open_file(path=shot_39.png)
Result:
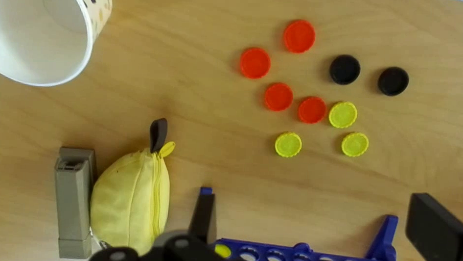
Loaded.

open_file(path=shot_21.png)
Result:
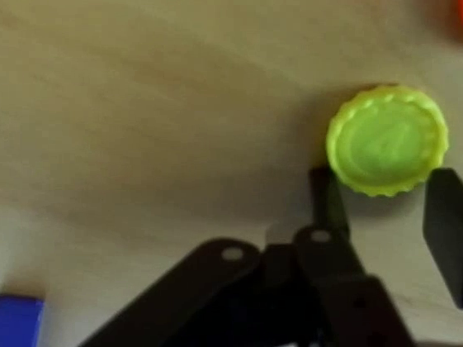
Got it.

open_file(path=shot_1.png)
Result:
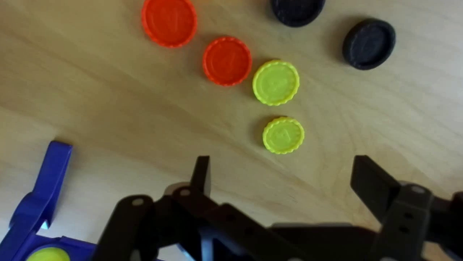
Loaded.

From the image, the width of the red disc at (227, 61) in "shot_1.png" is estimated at 3.2 centimeters.
